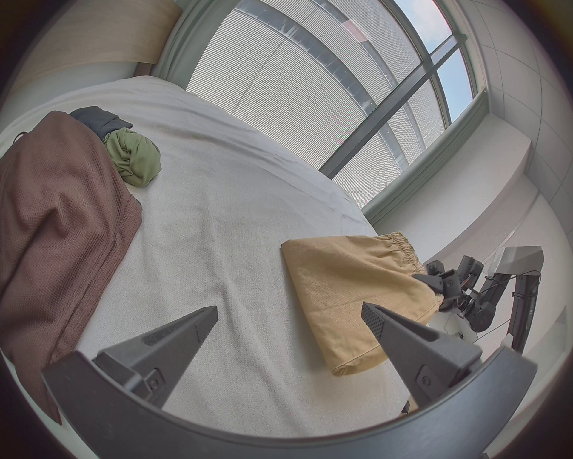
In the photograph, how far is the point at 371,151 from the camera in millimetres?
1288

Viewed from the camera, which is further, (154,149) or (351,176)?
(351,176)

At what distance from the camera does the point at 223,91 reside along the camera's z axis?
0.781 meters

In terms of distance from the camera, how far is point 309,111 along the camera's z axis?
1027 millimetres

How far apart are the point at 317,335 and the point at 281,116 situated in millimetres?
1306

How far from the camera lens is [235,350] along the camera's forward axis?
0.466ft

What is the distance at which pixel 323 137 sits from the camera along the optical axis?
3.993 feet

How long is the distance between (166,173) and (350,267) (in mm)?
360

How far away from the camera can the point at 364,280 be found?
223 mm

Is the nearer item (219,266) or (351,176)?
(219,266)

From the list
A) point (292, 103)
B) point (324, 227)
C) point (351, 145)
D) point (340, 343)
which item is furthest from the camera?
point (351, 145)

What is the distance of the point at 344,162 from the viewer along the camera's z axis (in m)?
1.322

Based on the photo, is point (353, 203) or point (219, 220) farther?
point (353, 203)

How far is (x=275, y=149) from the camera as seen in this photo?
816mm

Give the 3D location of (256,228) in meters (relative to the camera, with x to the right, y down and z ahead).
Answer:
(-0.059, -0.003, 0.298)

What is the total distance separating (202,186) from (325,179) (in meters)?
1.104

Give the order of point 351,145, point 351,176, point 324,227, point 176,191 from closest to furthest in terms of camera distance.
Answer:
point 176,191
point 324,227
point 351,145
point 351,176

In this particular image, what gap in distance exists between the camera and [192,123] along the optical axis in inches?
15.49

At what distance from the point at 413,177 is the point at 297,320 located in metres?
2.040

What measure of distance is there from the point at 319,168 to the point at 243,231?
139.0 cm

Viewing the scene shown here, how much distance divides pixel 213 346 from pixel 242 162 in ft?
1.469

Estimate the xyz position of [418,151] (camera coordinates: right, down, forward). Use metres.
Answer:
(1.517, -0.898, 1.327)

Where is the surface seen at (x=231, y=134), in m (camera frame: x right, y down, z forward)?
(-0.221, -0.379, 0.536)
